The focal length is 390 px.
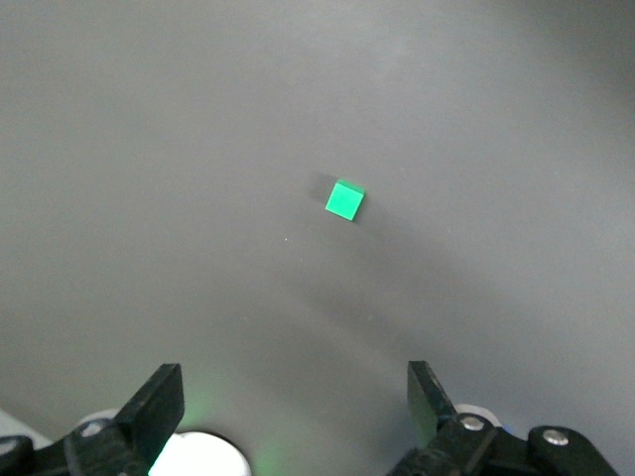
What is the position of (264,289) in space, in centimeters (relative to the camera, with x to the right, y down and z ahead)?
(-8.1, 6.8, 55.6)

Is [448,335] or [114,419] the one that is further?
[448,335]

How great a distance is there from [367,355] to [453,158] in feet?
0.984

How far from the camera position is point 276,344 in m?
0.582

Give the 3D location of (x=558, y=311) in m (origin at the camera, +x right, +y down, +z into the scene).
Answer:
(0.308, 0.090, 0.495)

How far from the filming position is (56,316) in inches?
25.13

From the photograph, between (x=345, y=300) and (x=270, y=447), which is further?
(x=270, y=447)

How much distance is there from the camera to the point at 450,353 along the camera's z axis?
538mm

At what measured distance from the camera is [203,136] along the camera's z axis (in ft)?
1.645

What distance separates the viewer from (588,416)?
0.533 m

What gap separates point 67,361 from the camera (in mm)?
666

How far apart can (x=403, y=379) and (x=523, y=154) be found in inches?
13.65

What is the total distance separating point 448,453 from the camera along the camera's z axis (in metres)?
0.091

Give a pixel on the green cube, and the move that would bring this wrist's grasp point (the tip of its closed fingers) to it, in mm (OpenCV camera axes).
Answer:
(344,201), offset (39, -111, 298)

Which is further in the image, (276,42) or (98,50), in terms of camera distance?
(98,50)

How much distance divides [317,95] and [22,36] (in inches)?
15.69

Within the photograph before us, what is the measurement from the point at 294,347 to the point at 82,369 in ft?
1.283

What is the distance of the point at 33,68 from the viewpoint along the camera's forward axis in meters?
0.511
